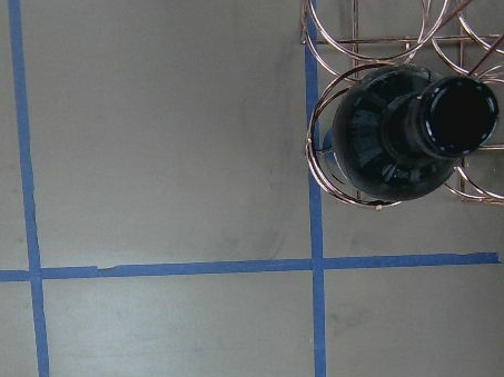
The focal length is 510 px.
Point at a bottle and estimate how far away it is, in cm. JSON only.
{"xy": [407, 123], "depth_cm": 20.5}
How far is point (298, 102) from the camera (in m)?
0.42
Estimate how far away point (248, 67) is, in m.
0.42
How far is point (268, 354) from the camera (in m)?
0.45
